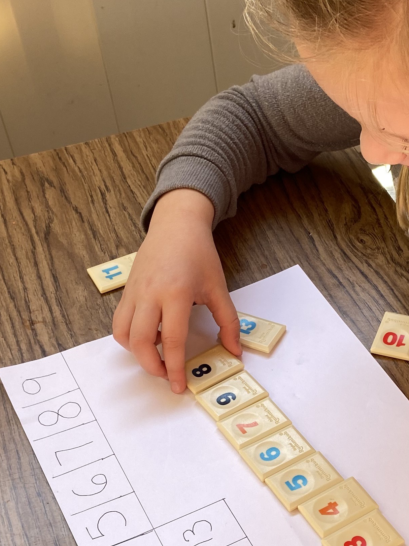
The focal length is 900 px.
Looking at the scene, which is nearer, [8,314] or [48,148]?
[8,314]

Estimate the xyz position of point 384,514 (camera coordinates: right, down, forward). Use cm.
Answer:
(12, 16, 56)

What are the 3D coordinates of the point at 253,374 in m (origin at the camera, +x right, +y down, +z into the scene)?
(0.04, 0.08, 0.68)

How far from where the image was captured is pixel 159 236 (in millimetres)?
747

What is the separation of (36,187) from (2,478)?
1.09 ft

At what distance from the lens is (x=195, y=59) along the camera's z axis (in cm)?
131

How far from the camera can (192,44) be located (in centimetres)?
130

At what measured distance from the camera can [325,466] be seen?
59 centimetres

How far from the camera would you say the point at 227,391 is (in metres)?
0.66

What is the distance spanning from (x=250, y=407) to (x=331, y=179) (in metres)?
0.29

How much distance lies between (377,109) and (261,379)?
0.69 feet

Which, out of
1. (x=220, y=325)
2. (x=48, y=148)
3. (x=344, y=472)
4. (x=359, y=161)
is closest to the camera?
(x=344, y=472)

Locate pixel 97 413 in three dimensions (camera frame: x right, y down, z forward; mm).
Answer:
(-78, 103, 664)

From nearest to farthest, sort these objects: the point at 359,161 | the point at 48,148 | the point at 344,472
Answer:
the point at 344,472 < the point at 359,161 < the point at 48,148

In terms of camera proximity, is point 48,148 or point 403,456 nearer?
point 403,456

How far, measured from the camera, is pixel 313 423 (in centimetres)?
63

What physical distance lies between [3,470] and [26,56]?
2.41ft

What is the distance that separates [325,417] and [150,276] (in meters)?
0.18

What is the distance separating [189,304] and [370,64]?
8.8 inches

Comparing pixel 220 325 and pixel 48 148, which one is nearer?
pixel 220 325

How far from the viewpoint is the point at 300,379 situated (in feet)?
2.18

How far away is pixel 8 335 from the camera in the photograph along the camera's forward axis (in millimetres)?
734

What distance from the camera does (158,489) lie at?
60cm
